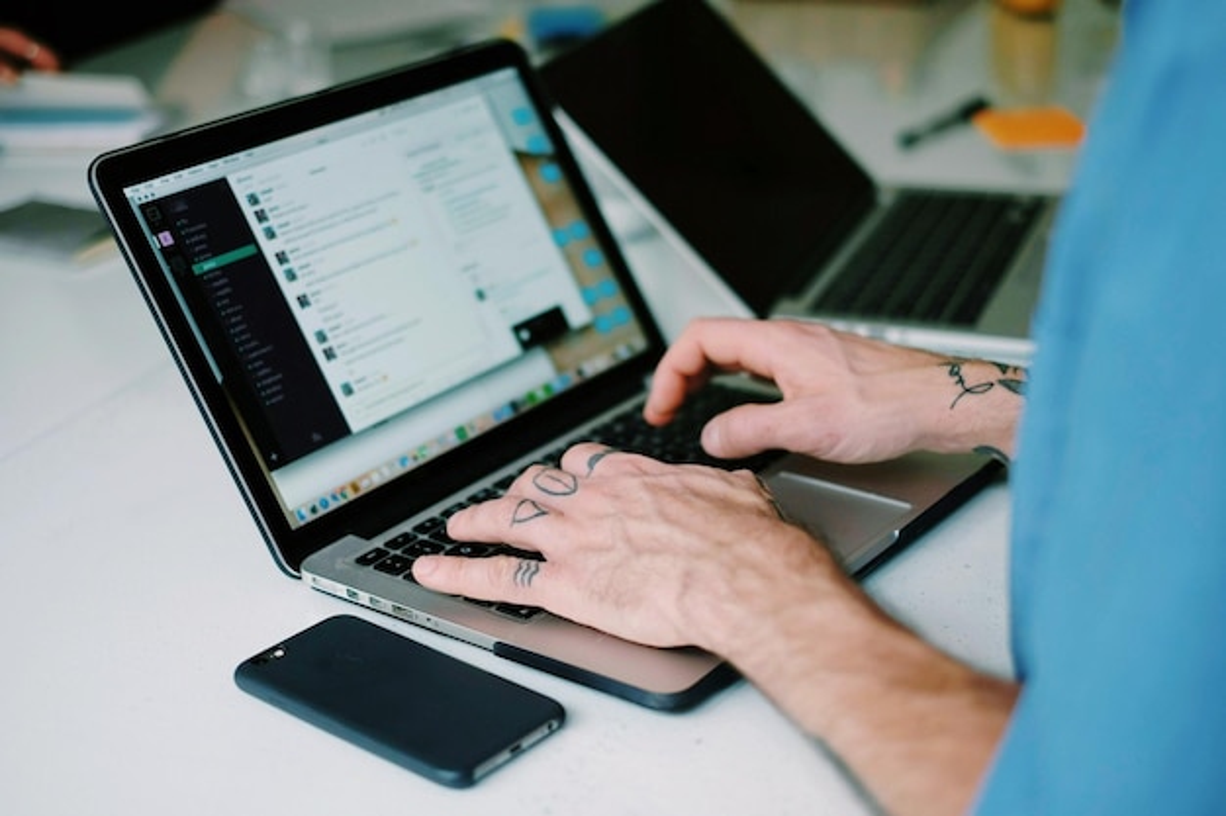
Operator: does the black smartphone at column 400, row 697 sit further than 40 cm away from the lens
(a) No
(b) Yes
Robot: b
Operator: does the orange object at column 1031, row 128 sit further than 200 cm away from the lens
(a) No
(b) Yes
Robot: a
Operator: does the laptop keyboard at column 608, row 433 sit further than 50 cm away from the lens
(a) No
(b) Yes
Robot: b
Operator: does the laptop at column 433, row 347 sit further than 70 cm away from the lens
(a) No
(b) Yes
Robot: b
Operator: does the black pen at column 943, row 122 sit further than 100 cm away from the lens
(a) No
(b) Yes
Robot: b
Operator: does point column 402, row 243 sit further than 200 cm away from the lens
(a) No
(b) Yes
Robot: a
